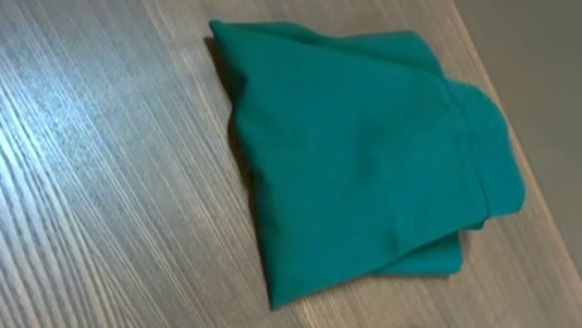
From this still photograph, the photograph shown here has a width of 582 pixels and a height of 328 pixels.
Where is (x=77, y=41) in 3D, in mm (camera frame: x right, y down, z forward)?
(-156, -89, 363)

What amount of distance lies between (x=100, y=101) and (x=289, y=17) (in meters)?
0.198

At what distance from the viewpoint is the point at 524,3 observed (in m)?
0.545

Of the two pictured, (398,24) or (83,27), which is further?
(398,24)

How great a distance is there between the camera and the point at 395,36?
0.490 meters

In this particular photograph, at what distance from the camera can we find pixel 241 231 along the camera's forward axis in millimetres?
388

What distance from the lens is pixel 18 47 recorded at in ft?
1.121

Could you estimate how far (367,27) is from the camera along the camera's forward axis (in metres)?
0.518

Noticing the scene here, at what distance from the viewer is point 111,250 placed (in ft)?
1.103

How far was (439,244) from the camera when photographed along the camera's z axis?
46.3 centimetres

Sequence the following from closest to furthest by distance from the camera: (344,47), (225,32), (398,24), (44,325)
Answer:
(44,325)
(225,32)
(344,47)
(398,24)

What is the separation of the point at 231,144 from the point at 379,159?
122 millimetres

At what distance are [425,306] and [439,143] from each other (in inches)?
6.44

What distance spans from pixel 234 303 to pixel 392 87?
23.0 centimetres

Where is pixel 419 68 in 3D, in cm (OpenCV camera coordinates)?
(12.2, -9.0, 46.5)

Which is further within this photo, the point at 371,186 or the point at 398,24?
the point at 398,24

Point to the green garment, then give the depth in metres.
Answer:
[361,162], 0.397 metres

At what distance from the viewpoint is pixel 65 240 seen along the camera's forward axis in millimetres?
324
